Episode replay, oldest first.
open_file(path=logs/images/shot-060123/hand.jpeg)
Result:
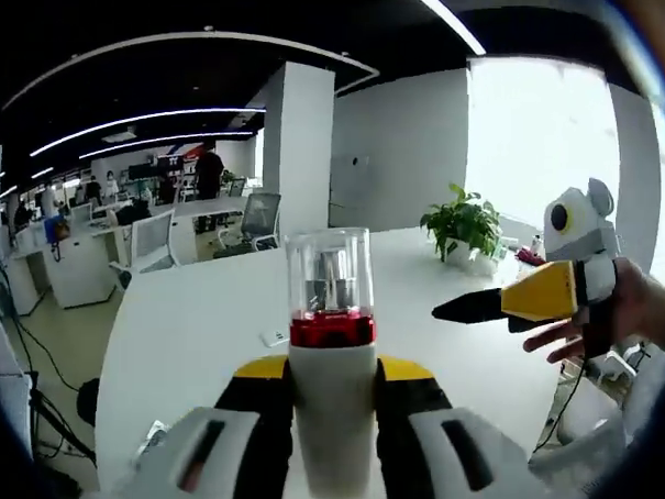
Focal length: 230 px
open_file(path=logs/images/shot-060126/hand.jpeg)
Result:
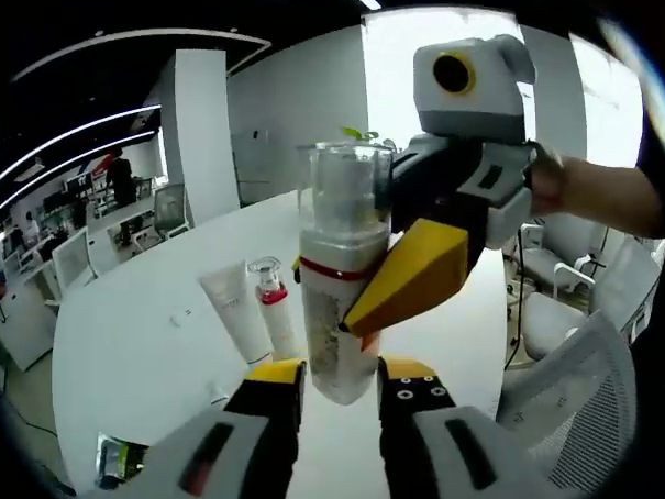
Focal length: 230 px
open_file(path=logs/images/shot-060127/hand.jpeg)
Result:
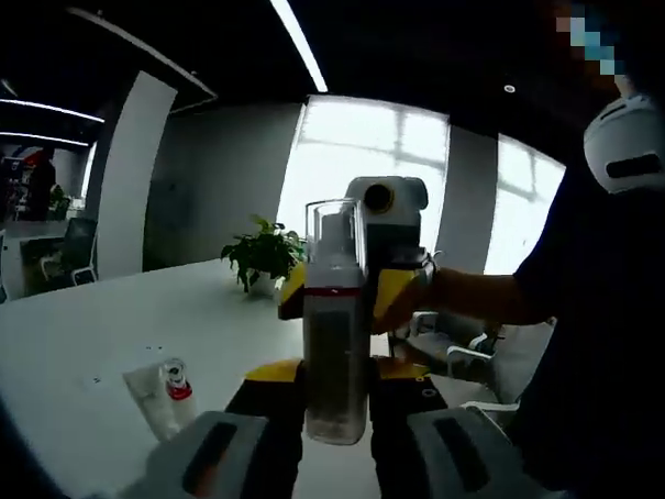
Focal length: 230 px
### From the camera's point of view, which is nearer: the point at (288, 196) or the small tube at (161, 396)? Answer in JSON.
{"result": "small tube at (161, 396)"}

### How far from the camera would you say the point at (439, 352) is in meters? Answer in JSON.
{"result_m": 1.42}

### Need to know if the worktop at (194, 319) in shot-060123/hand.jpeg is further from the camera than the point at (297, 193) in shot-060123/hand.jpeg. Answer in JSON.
{"result": false}

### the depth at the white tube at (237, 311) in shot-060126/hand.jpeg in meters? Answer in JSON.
{"result_m": 0.26}

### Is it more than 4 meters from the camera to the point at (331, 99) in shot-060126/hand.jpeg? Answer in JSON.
{"result": false}

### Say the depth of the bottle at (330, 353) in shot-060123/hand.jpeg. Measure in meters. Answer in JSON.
{"result_m": 0.09}

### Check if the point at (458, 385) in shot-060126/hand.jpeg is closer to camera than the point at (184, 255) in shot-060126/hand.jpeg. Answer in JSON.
{"result": true}

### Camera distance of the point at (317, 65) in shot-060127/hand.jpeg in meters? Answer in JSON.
{"result_m": 1.64}

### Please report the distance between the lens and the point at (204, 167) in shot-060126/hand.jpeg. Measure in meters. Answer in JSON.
{"result_m": 2.38}

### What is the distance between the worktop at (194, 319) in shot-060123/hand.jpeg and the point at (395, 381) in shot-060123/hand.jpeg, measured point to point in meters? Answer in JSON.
{"result_m": 0.63}

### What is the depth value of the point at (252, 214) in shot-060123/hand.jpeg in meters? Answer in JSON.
{"result_m": 2.14}

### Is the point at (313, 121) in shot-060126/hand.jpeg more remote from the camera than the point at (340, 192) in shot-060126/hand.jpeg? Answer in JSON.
{"result": true}

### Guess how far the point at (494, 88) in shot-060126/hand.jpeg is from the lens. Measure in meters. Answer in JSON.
{"result_m": 0.08}

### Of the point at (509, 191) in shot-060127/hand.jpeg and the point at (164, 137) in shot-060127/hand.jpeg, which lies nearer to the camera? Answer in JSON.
{"result": "point at (509, 191) in shot-060127/hand.jpeg"}

